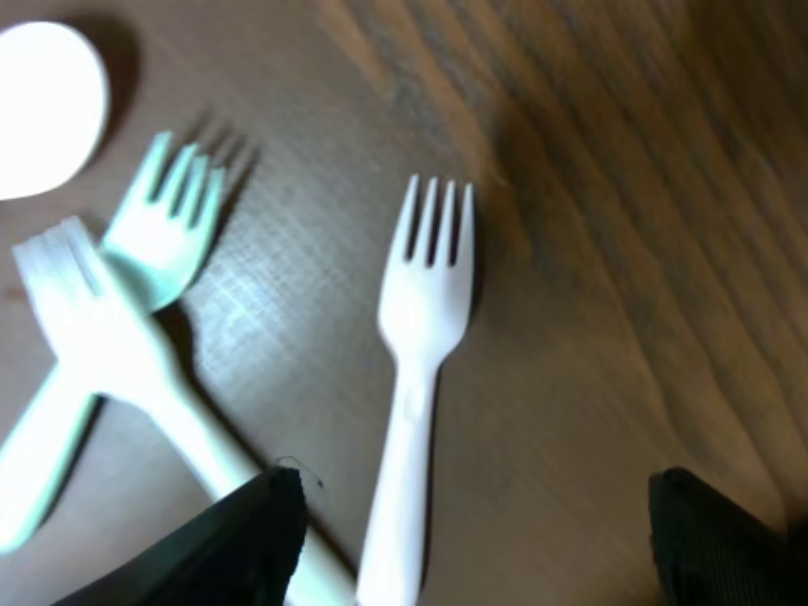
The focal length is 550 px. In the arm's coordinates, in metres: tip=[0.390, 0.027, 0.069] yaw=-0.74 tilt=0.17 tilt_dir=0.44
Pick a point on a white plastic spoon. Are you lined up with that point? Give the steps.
White plastic spoon: pixel (17, 118)
Going straight down, the gripper lands at: (451, 341)
Error right in the image ≈ -0.112 m
Error up in the image ≈ 0.064 m
Image right, in the arm's axes = (cos(yaw), sin(yaw)) = (cos(-0.74), sin(-0.74)) = (0.738, -0.674)
Image up, in the arm's axes = (-sin(yaw), cos(yaw)) = (0.674, 0.738)
Move = error right * image right + error up * image up = -0.112 * (0.738, -0.674) + 0.064 * (0.674, 0.738) = (-0.040, 0.123) m
Goal = tip + move = (0.390, 0.027) + (-0.040, 0.123) = (0.350, 0.150) m
Length of the move = sqrt((-0.040)^2 + 0.123^2) = 0.129 m
Lined up (within 0.02 m)? 0.129 >= 0.02, so no
